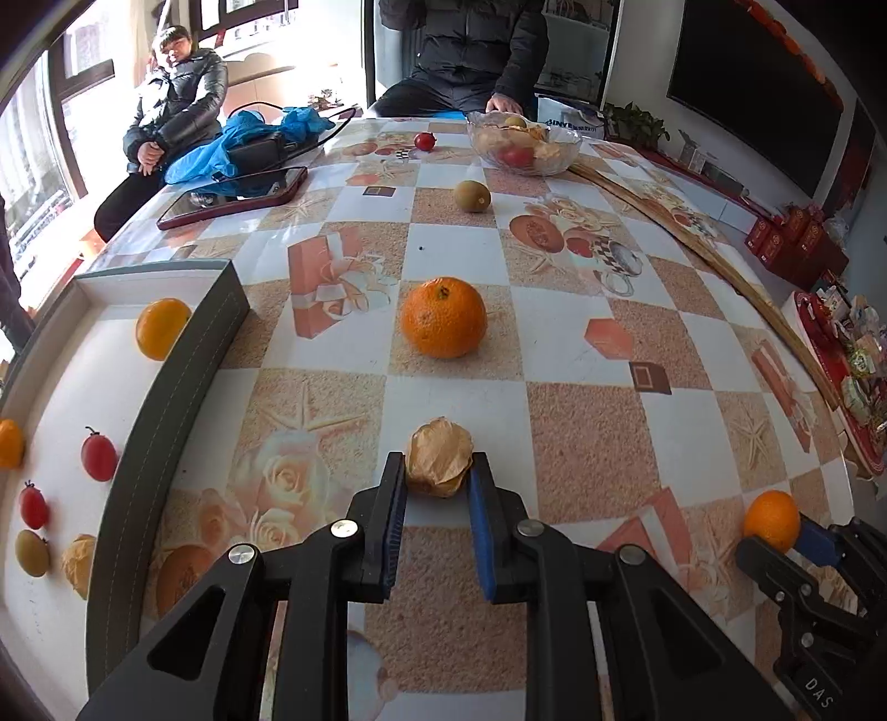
Need depth of the tan papery-husked fruit from the camera.
Options: 11.0 centimetres | 5.1 centimetres | 3.5 centimetres | 7.5 centimetres
11.0 centimetres

How wide is the tan papery-husked fruit from the gripper's point of view?
Options: 1.0 centimetres | 2.1 centimetres
2.1 centimetres

What's the straight distance from the blue bag near (205, 161) over to the grey tray near (167, 389)?
Options: 11.7 centimetres | 35.2 centimetres | 61.1 centimetres | 20.3 centimetres
35.2 centimetres

Tell me which of the red tomato and the phone is more distant from the lens.
Options: the phone | the red tomato
the red tomato

Not the pixel distance, the real one: how far is the phone near (233, 197) from the tan papery-husked fruit near (438, 452)?
Options: 3.2 centimetres | 30.8 centimetres | 14.5 centimetres | 6.8 centimetres
30.8 centimetres

